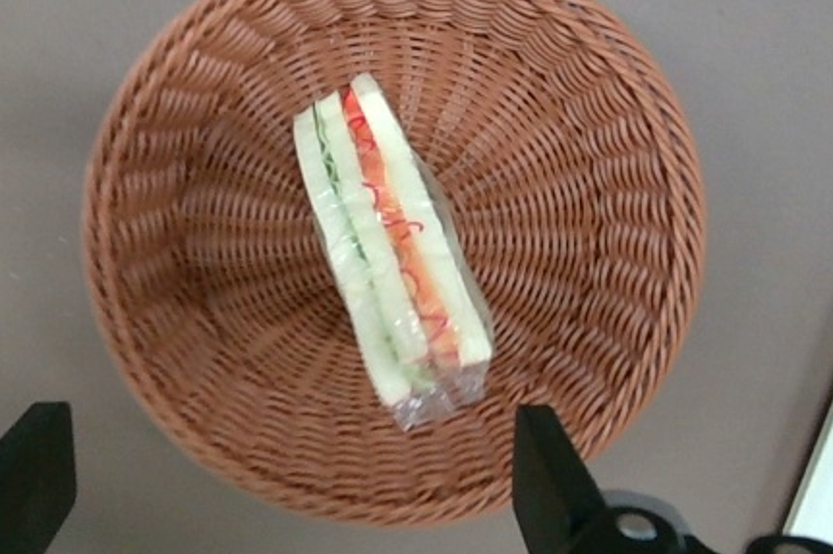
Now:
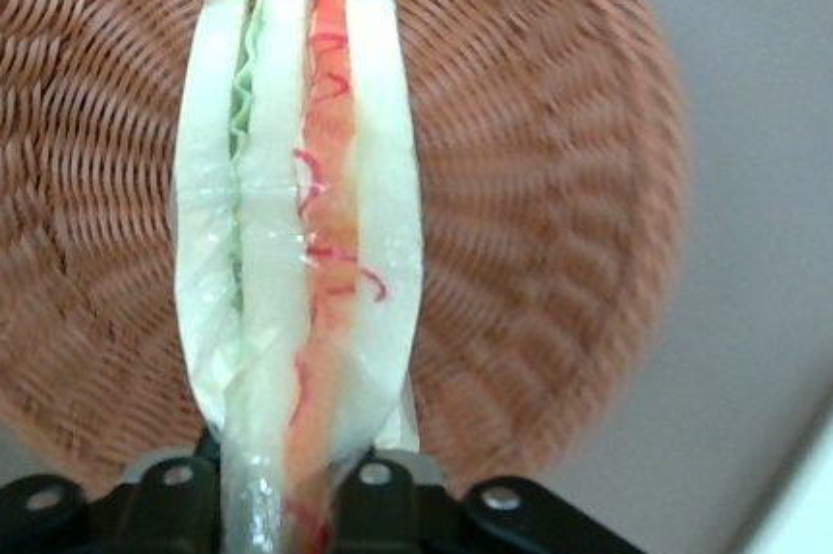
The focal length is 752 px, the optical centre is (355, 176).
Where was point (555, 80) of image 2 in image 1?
[577, 107]
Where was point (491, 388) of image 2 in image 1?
[583, 360]
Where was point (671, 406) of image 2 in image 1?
[731, 343]
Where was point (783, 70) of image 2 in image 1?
[757, 56]
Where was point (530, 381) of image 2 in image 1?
[613, 347]
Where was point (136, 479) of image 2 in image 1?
on the gripper
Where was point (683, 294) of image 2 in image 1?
[719, 250]
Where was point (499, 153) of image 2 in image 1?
[547, 173]
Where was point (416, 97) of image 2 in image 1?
[473, 146]
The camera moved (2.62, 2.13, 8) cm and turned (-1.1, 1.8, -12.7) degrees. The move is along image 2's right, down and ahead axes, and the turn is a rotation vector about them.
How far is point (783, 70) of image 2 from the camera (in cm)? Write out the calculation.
Match in image 1: (757, 56)
Lens distortion: small
Corrected for the turn = (757, 56) rotated by (1.1, -1.8, 12.7) degrees = (746, 131)
Shift in y = 131 - 70 = 61 px
Pixels from centre = 131 - 176 = -45 px
Depth = (focal length * move down - pixels from centre * move ahead) / shift = (752 * 2.13 - (-45) * 8) / 61 = (1601.76 - (-360)) / 61 = 1961.76 / 61 = 32.2 cm
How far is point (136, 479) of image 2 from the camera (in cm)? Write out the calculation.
Match in image 1: it moves with the camera, so can't triangulate
Estimated depth ~ 11.7 cm
